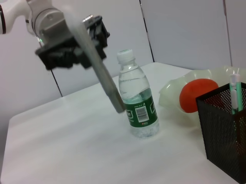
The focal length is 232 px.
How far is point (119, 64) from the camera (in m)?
0.947
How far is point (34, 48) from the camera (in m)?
0.824
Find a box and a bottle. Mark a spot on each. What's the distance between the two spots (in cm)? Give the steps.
Box: pixel (223, 134), depth ≈ 30.1 cm
Bottle: pixel (138, 103), depth ≈ 43.6 cm
Gap across the image ≈ 10.7 cm
Depth gap = 43.6 - 30.1 = 13.5 cm
Distance = √(gap across the image² + depth gap²) = √(10.7² + 13.5²) = 17.2 cm
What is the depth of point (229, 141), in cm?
29.4
